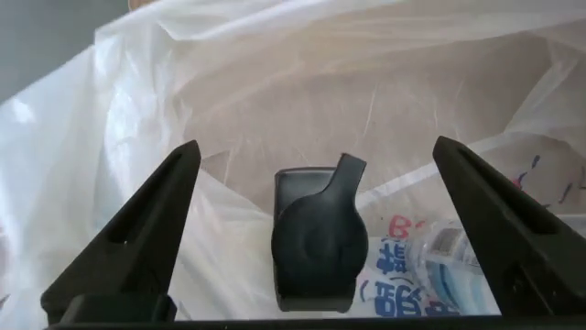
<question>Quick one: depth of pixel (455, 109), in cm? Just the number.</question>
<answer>24.0</answer>
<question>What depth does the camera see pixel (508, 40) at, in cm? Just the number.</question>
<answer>23.6</answer>
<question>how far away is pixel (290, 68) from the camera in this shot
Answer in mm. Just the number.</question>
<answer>227</answer>
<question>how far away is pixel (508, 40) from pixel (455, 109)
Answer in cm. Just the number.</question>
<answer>6.7</answer>
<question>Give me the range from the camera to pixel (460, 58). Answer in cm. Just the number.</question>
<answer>23.6</answer>
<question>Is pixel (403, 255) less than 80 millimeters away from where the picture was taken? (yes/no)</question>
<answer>no</answer>
